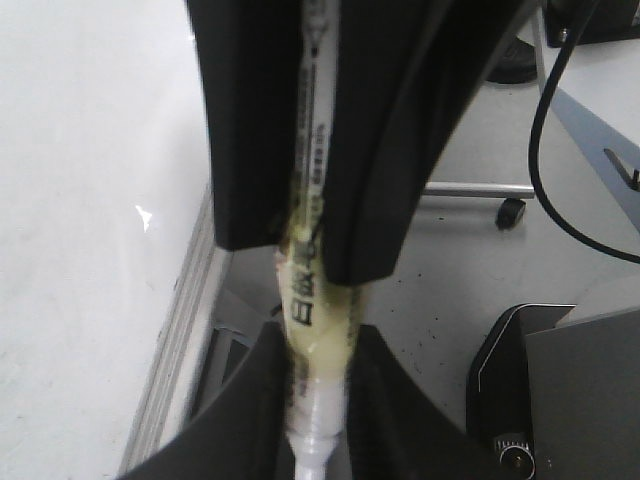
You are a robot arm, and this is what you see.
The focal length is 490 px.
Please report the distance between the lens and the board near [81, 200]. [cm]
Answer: about 19.6 cm
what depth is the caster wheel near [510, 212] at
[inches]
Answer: about 38.2 in
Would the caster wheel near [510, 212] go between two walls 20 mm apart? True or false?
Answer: false
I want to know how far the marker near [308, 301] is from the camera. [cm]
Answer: about 9.0 cm
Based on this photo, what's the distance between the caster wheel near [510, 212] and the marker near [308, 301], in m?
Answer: about 0.957 m
